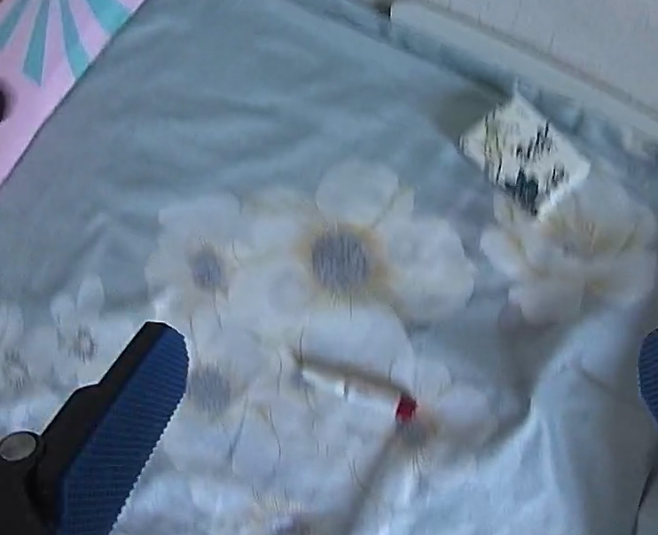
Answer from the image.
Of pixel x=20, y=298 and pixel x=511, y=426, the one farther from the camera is pixel x=20, y=298.
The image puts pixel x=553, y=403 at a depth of 28 cm.
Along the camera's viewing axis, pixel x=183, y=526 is 30 cm out.
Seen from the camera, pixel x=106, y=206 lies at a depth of 35 cm.
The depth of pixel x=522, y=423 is 28 cm.
